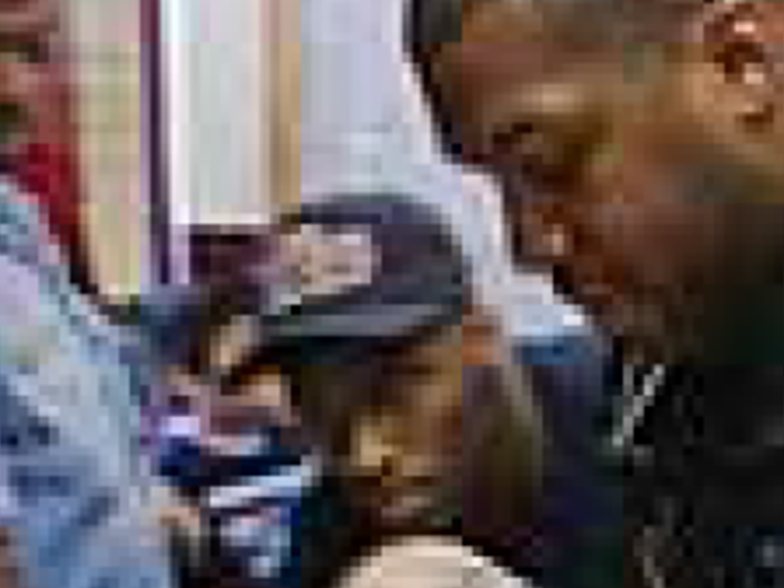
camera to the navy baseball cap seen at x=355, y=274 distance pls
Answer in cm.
149.7 centimetres
